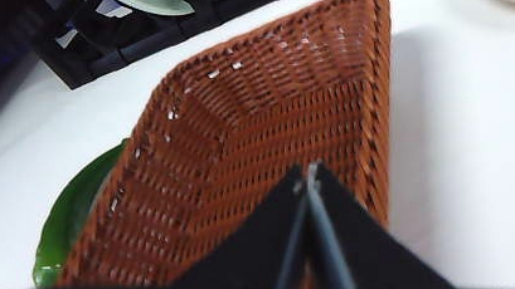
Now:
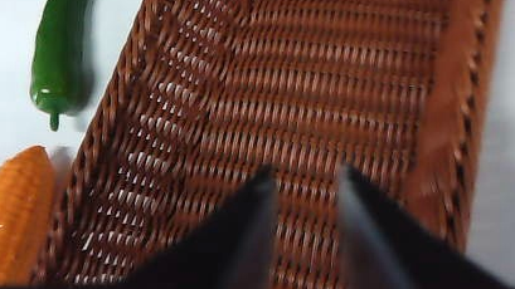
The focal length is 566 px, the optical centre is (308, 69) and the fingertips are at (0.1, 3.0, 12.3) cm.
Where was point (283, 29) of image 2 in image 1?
[248, 151]
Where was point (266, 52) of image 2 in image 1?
[235, 171]
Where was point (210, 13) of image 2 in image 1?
[184, 155]
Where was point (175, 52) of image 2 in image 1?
[153, 184]
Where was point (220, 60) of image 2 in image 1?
[196, 191]
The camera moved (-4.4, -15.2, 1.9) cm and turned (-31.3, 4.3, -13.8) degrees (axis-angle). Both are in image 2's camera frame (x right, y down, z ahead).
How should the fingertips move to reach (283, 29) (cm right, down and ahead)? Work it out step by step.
In image 1: (248, 151)
Lens distortion: small
With the camera's turn undone = (248, 151) rotated by (31.3, -4.3, 13.8) degrees = (218, -195)
Disparity in y = -195 − 29 = -224 px
Pixels from centre = -195 − 69 = -264 px
Depth = (focal length × move down − pixels from centre × move ahead) ÷ disparity = (566 × (-15.2) − (-264) × 1.9) ÷ (-224) = (-8603.2 − (-501.6)) ÷ (-224) = -8101.6 ÷ (-224) = 36.2 cm
Right of the camera = (x − centre x) × depth ÷ focal length = (283 − 308) × 36.2 ÷ 566 = -1.6 cm
Down from the camera = (y − centre y) × depth ÷ focal length = (29 − 69) × 36.2 ÷ 566 = -2.6 cm
Offset = (right, down, depth) − fingertips = (-1.6, -2.6, 36.2) − (0.1, 3.0, 12.3) = (-1.7, -5.6, 23.9) cm
Between the fingers? no
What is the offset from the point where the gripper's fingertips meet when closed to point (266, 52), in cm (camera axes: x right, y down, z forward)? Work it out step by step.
In image 1: (235, 171)
Lens distortion: small
With the camera's turn undone = (235, 171) rotated by (31.3, -4.3, 13.8) degrees = (200, -176)
Disparity in y = -176 − 52 = -228 px
Pixels from centre = -176 − 69 = -245 px
Depth = (focal length × move down − pixels from centre × move ahead) ÷ disparity = (566 × (-15.2) − (-245) × 1.9) ÷ (-228) = (-8603.2 − (-465.5)) ÷ (-228) = -8137.7 ÷ (-228) = 35.7 cm
Right of the camera = (x − centre x) × depth ÷ focal length = (266 − 308) × 35.7 ÷ 566 = -2.6 cm
Down from the camera = (y − centre y) × depth ÷ focal length = (52 − 69) × 35.7 ÷ 566 = -1.1 cm
Offset = (right, down, depth) − fingertips = (-2.6, -1.1, 35.7) − (0.1, 3.0, 12.3) = (-2.7, -4.1, 23.4) cm
Between the fingers? no
